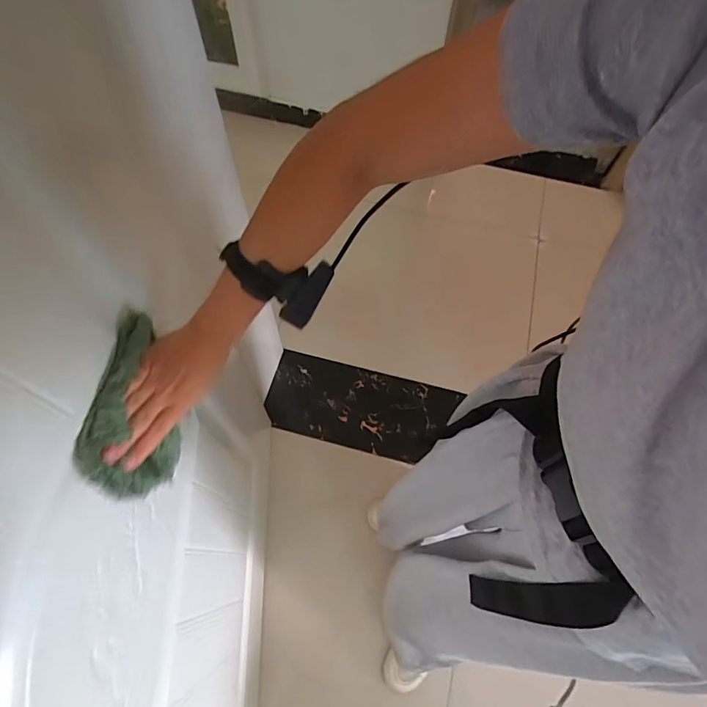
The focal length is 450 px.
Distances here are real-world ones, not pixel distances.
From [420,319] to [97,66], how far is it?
4.225 ft

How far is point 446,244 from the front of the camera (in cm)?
160.4

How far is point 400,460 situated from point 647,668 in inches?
36.99

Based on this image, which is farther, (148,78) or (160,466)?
(148,78)

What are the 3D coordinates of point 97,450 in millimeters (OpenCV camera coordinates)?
(-199, 76, 351)

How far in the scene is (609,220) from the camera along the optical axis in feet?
5.286

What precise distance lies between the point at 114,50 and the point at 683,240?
3.044ft

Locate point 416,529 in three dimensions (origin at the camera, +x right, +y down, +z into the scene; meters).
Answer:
(0.115, 0.323, 0.829)

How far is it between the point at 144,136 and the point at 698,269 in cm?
105.8

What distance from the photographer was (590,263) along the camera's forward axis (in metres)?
1.707

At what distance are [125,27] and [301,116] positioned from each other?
1.310 m

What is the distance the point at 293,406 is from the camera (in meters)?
1.376

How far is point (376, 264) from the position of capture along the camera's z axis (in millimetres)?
1628

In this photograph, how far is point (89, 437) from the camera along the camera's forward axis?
1.150 ft

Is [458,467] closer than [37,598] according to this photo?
No

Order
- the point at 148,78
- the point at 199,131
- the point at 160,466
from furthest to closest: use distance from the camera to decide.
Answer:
the point at 199,131 → the point at 148,78 → the point at 160,466

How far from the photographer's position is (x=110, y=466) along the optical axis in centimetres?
35.8

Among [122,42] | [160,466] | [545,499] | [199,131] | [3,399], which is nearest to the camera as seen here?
[3,399]

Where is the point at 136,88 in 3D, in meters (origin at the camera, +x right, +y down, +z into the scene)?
(-0.412, -0.505, 0.858)

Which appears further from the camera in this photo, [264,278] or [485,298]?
[485,298]

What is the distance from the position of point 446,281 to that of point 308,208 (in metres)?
1.406

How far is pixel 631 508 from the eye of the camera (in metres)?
0.245

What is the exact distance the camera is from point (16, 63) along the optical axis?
0.762 metres
